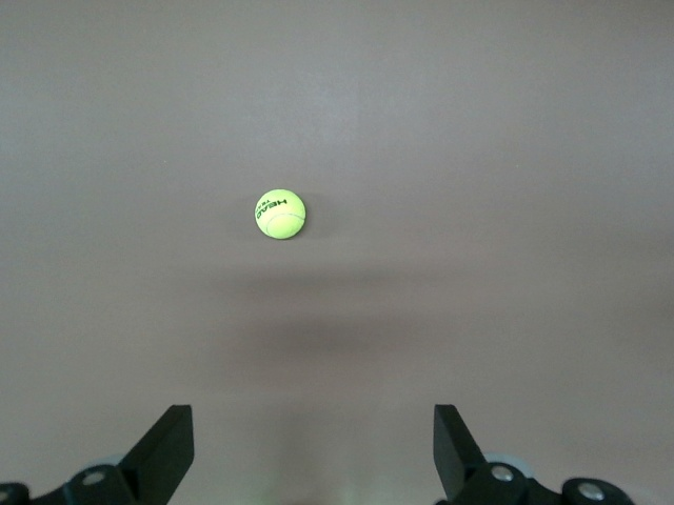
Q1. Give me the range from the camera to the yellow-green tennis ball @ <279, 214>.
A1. 21 inches

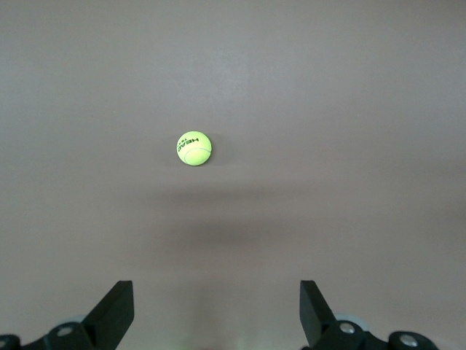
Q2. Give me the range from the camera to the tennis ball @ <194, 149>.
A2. 21 inches

